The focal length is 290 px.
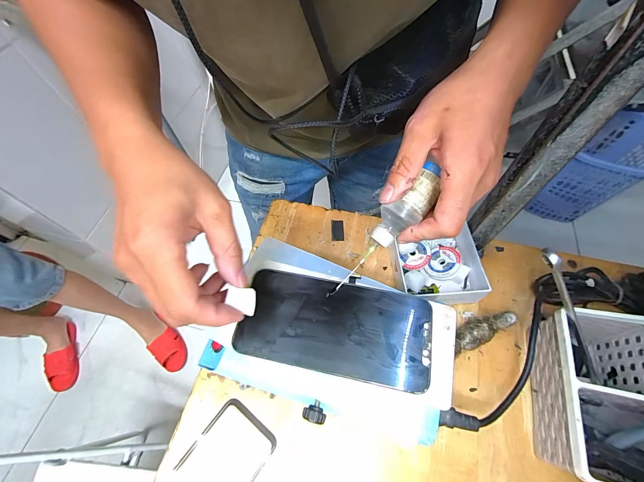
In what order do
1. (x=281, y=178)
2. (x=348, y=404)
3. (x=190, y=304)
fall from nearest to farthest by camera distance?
(x=190, y=304) → (x=348, y=404) → (x=281, y=178)

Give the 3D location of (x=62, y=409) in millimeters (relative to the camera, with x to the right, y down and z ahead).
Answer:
(-829, 540, 911)

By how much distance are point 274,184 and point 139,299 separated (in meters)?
1.011

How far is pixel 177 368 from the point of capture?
974 mm

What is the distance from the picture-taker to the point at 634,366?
0.280 meters

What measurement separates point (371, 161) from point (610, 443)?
47.7 centimetres

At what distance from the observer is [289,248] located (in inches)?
11.08

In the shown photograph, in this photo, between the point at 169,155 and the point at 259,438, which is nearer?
the point at 169,155

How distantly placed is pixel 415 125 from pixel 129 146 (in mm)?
209

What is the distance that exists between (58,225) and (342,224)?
0.783 meters

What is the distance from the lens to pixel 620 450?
24.5 centimetres

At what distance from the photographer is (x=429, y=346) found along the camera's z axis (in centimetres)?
22.5

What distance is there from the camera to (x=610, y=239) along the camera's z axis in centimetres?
145.3

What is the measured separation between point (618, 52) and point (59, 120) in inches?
40.78

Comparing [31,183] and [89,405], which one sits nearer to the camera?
[31,183]

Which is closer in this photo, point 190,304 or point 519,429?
point 190,304

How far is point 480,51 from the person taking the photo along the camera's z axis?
0.216 meters

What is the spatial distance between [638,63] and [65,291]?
43.04 inches

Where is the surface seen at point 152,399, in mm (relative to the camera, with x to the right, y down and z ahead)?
(-562, 526, 946)

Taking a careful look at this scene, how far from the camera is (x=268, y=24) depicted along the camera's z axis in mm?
220

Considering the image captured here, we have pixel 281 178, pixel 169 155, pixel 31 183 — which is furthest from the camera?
pixel 31 183

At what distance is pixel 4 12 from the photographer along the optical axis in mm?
516

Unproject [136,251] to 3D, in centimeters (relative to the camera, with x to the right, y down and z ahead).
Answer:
(-11.0, 0.6, 16.9)
